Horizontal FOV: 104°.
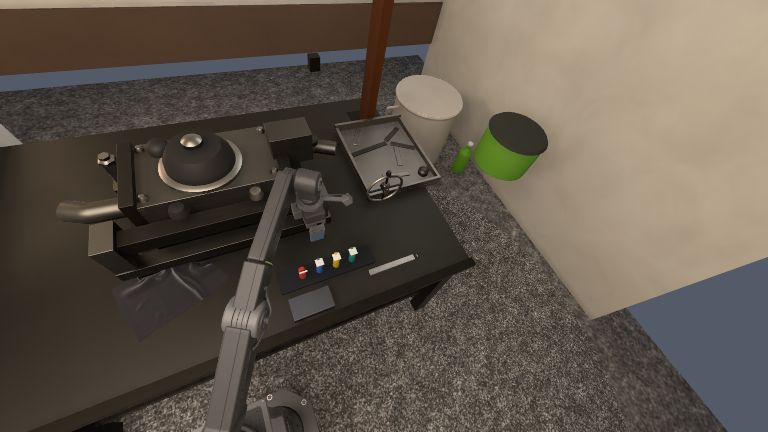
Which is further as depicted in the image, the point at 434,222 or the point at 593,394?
the point at 593,394

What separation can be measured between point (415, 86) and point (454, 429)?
2.272 m

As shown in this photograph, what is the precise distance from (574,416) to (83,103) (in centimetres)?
417.1

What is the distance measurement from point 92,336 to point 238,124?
1102 millimetres

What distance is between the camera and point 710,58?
128.3 cm

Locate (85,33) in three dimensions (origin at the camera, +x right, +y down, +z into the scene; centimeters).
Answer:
(-179.8, -109.9, 182.1)

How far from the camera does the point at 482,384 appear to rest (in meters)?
1.788

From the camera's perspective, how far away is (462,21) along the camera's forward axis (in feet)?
8.117

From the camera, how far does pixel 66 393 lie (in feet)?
2.987

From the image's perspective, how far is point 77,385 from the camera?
0.925 m

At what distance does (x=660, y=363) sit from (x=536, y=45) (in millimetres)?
2284

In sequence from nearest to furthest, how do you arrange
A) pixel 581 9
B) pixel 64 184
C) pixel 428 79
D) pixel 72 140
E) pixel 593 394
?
pixel 64 184, pixel 72 140, pixel 581 9, pixel 593 394, pixel 428 79

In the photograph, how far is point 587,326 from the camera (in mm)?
2106

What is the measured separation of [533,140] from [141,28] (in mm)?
2471

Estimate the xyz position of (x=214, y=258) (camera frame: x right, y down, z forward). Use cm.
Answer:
(-67.7, 17.0, 120.7)

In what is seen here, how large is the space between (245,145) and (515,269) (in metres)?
1.994

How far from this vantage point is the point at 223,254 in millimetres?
1217

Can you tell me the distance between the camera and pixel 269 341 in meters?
1.060

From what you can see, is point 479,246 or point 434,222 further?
point 479,246

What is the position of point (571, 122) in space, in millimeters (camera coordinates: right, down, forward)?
(1171, -584, 1888)

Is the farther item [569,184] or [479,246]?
[479,246]

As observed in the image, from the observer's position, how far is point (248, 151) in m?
1.123

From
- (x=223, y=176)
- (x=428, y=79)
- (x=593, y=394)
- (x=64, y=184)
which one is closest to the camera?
(x=223, y=176)
